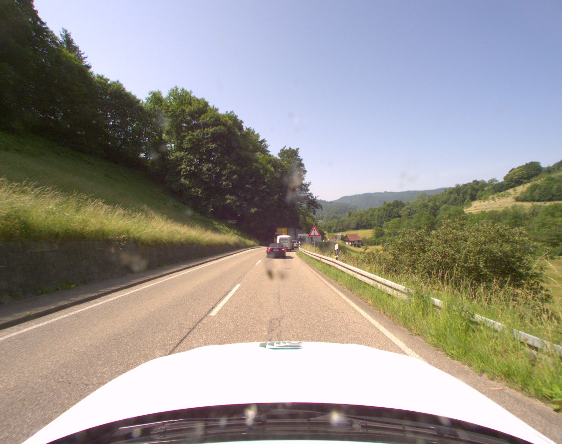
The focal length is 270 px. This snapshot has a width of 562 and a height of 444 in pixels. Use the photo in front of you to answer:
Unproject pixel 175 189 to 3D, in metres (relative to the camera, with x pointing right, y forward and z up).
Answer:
(-24.60, 62.04, 7.42)

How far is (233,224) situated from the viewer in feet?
188

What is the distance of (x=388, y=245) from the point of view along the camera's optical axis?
45.2 feet

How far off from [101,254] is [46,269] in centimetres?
259

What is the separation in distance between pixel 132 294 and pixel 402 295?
7.35 meters

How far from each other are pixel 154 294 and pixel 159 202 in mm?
43299

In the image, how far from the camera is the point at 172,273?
505 inches

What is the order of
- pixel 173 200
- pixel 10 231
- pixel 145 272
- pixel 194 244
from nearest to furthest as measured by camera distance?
pixel 10 231 → pixel 145 272 → pixel 194 244 → pixel 173 200

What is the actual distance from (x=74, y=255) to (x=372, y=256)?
12.1 m

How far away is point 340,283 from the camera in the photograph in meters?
8.96

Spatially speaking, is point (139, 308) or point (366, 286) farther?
point (366, 286)

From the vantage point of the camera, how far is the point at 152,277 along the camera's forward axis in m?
10.8

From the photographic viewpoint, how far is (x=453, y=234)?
1254cm

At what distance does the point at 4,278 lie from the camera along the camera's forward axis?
650 centimetres

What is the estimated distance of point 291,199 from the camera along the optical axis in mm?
64949

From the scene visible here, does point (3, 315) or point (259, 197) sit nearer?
point (3, 315)

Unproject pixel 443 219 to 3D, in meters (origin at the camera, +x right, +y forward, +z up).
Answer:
(7.59, 12.59, 0.10)

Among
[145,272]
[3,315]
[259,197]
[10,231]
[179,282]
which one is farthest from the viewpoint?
[259,197]

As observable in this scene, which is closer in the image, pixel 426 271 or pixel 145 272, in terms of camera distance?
pixel 426 271

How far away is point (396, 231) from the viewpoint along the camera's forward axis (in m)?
12.4

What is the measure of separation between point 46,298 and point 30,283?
2.66ft

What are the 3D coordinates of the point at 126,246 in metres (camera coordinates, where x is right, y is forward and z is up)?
(-7.02, 11.92, -1.08)

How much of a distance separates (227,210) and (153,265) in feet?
179
